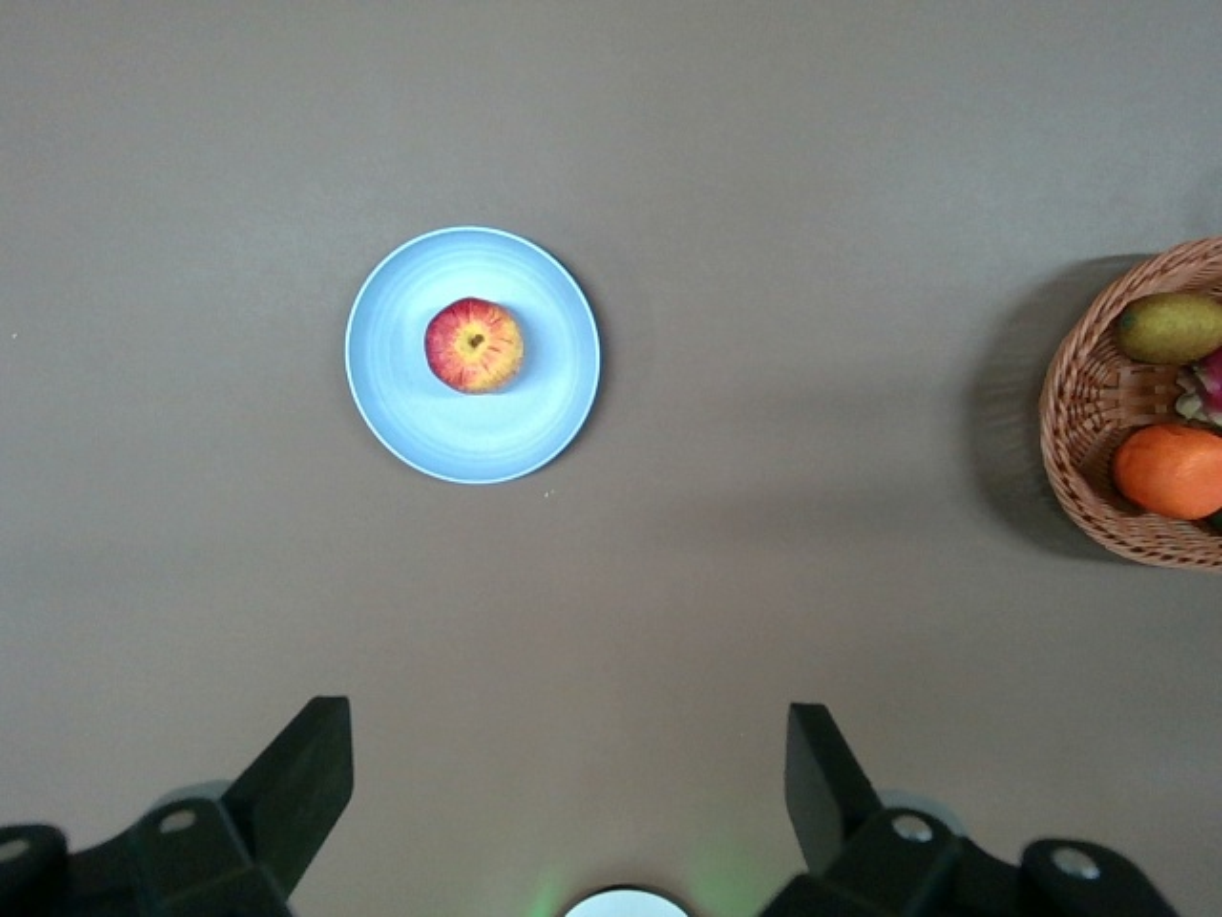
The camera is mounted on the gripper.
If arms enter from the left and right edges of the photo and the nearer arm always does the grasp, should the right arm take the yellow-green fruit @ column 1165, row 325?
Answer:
yes
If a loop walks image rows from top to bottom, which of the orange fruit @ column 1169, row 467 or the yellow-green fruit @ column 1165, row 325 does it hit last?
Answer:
the orange fruit
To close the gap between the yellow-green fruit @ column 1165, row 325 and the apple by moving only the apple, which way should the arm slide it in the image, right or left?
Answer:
right
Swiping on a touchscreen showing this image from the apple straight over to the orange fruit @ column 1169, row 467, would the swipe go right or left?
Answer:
right
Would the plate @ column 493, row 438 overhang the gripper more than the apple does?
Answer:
yes
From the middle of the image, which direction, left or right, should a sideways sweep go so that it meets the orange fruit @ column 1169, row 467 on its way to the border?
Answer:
right
